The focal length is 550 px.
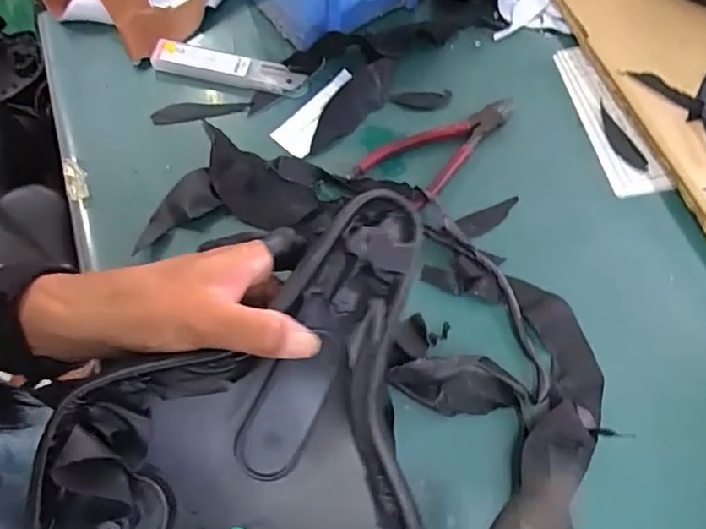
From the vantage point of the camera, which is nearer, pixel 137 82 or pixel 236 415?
pixel 236 415

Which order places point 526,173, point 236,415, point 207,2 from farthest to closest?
point 207,2, point 526,173, point 236,415

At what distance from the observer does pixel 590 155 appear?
17.37 inches

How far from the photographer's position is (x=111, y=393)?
257 millimetres

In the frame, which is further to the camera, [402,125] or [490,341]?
[402,125]

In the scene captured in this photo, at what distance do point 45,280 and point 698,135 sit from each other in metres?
0.475

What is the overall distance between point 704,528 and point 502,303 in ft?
0.598

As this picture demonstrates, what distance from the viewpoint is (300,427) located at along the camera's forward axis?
11.17 inches

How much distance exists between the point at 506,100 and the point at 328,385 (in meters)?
0.291

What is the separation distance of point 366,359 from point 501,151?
23.7 cm

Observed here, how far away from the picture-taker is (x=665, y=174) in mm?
433

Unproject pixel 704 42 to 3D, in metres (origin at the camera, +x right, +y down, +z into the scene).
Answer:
(0.311, -0.196, 0.480)

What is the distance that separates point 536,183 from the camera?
426 millimetres

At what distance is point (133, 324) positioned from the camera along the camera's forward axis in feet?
0.845

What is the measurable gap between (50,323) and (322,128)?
0.253m

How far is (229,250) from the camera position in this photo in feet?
0.950

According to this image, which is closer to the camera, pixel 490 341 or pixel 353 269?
pixel 353 269

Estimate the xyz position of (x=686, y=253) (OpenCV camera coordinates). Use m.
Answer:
(0.249, -0.008, 0.407)

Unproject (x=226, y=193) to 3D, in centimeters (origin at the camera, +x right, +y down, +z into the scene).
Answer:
(-9.3, -5.2, 40.5)

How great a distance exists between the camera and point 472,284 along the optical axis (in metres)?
0.385

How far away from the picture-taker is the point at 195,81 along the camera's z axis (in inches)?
17.99

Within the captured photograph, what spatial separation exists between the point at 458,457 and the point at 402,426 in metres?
0.041

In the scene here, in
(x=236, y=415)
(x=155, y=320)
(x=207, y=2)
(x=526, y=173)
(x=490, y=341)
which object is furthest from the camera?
(x=207, y=2)
